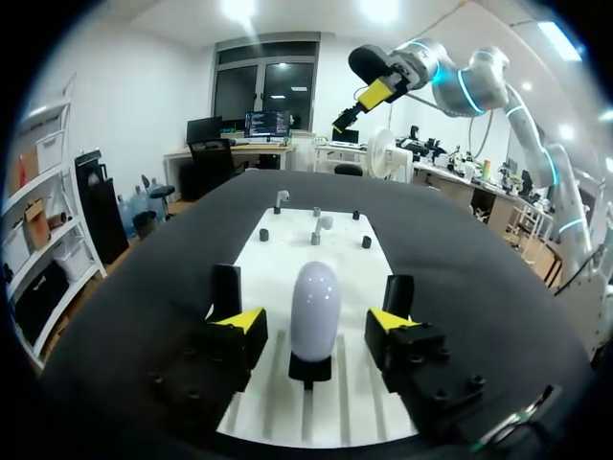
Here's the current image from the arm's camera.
What distance is there between the case at [315, 307] and the black stand at [311, 368] in cm? No need to be exact.
Answer: About 3 cm
What distance is there between the spot at [270, 142] and the spot at [371, 241] in cm? No need to be exact.
Answer: About 234 cm
What distance is there between the spot at [231, 363] and the spot at [395, 120] in cm? No need to be exact.
Answer: About 293 cm
What distance is there between the spot at [280, 287] and the spot at [425, 138] in cm? No need to be exact.
Answer: About 287 cm
So how far away from us is the case at [315, 307] in this picture in cm? No need to be exact.
Answer: About 8 cm
